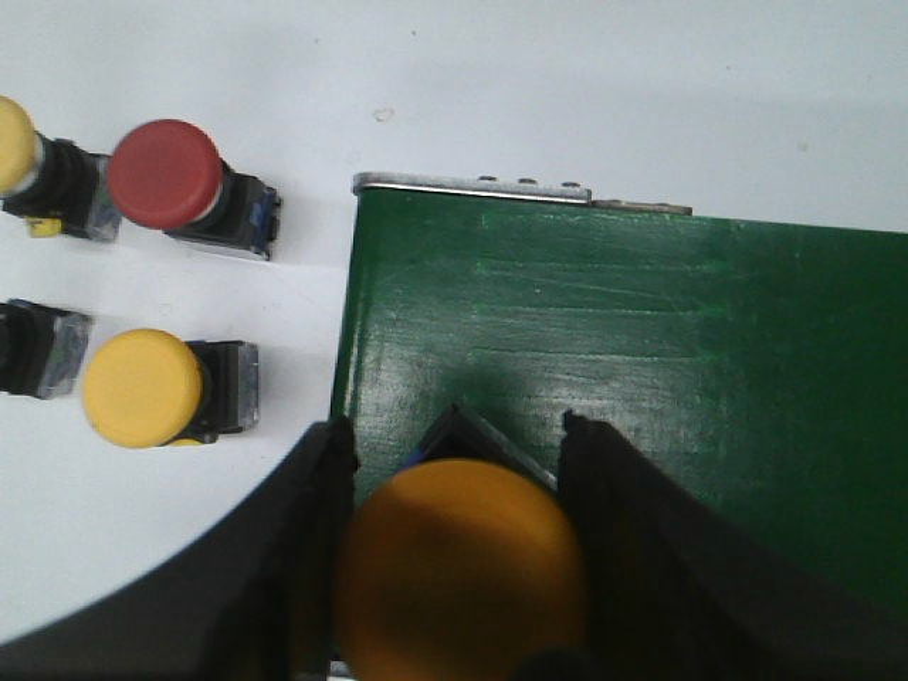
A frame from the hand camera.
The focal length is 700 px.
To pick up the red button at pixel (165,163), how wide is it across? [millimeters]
37
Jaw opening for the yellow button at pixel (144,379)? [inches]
1.4
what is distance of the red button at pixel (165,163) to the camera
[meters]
0.232
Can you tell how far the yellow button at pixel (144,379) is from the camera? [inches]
8.8
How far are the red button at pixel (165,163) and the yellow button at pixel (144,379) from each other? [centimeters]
7.1
